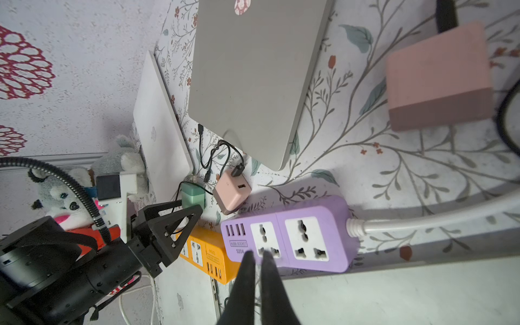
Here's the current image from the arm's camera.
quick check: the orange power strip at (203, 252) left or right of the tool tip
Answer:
Left
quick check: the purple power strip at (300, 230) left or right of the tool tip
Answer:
Right
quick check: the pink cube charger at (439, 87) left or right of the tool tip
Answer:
Right
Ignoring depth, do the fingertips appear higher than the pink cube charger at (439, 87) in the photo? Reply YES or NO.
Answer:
NO
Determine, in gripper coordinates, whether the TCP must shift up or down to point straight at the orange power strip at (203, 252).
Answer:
Down
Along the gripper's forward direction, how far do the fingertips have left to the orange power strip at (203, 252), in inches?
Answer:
5.2 in
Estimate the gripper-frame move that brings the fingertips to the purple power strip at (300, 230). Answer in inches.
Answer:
Right: 1.5 in; down: 1.4 in; forward: 2.2 in
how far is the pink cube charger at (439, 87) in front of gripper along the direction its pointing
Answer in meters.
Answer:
0.042 m
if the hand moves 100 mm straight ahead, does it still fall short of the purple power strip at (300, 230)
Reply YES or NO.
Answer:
NO
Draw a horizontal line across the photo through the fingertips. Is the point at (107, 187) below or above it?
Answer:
Above
